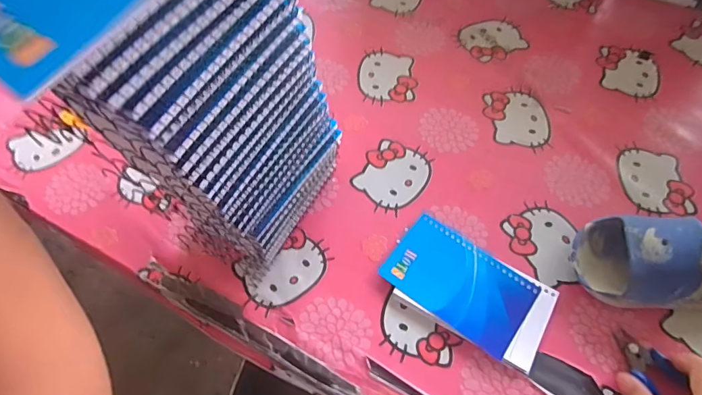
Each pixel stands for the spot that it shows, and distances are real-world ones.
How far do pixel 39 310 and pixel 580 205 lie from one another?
454 mm

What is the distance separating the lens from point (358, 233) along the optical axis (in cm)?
42.6

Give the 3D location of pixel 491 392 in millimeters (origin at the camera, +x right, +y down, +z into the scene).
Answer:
(119, 165, 354)

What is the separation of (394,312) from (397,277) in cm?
3.3

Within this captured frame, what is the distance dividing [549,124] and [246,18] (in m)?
0.379

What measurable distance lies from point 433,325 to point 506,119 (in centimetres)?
25.7

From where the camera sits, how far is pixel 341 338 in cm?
37.6

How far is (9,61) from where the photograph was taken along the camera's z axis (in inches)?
5.93

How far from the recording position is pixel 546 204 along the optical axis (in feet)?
1.428

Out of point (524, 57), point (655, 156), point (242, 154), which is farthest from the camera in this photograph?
point (524, 57)

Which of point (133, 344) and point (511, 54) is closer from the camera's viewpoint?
point (511, 54)

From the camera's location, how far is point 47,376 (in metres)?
0.227

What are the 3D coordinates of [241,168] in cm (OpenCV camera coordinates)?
(-7.5, -2.0, 29.1)

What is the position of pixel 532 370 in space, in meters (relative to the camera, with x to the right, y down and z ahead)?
(0.156, 0.149, 0.361)

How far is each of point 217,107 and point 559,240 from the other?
1.134 feet

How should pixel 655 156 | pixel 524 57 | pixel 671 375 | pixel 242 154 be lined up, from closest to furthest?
pixel 242 154, pixel 671 375, pixel 655 156, pixel 524 57

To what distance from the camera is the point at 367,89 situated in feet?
1.687

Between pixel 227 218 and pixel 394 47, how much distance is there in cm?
35.4

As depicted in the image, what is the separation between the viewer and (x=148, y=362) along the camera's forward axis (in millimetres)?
1124

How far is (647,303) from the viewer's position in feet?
1.193

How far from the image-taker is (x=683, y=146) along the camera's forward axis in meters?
0.466

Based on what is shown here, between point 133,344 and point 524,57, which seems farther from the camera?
point 133,344
